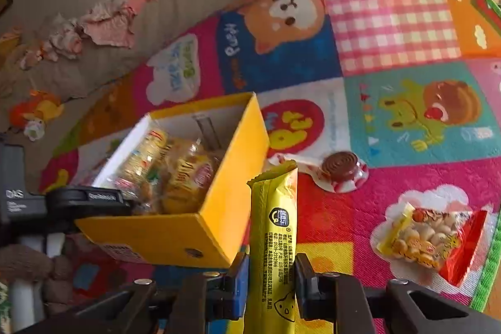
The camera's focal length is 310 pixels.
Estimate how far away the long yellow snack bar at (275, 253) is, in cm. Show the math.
Real span ~ 1.9 cm
Endpoints: (249, 252), (295, 254)
Span in the image = sqrt((295 - 249)**2 + (254 - 252)**2) = 46 px
Depth = focal length * real span / span in the image = 310 * 1.9 / 46 = 12.8 cm
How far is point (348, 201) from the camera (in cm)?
30.2
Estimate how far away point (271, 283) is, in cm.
11.9
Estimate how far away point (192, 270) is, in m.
0.289
